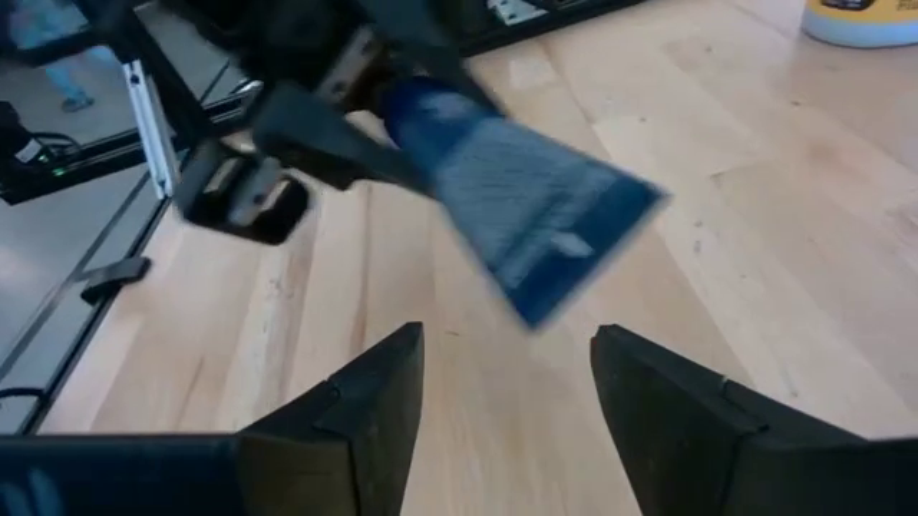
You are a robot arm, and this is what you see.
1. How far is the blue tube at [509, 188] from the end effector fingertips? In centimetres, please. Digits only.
4
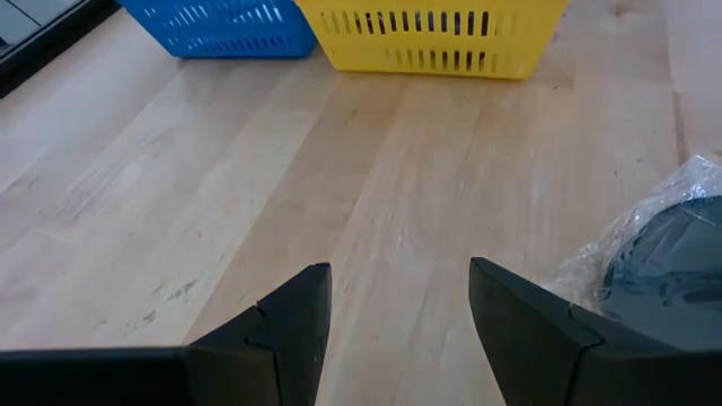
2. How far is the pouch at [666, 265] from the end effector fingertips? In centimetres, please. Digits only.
11
